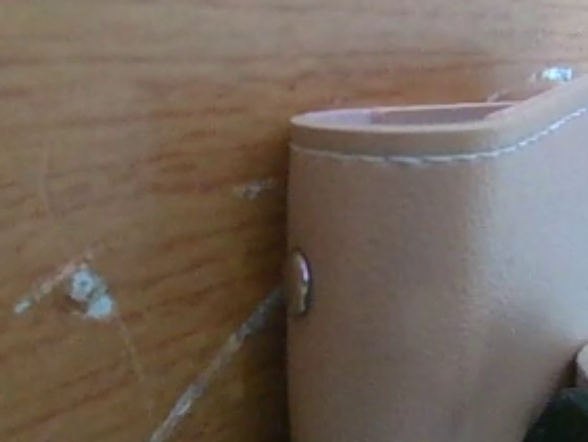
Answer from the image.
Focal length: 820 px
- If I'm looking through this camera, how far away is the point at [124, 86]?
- Roughly 72 millimetres
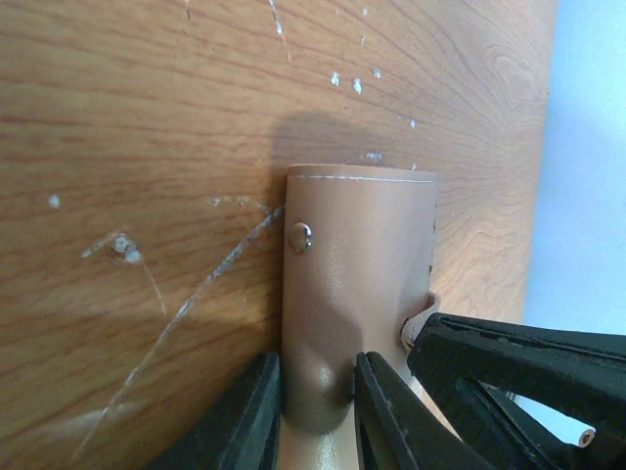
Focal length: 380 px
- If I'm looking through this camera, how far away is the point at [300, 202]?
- Roughly 85 millimetres
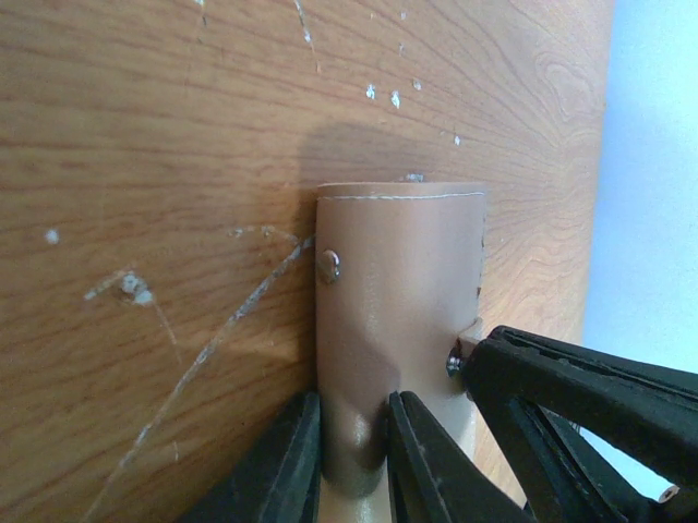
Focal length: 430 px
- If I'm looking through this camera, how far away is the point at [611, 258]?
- Roughly 532 millimetres
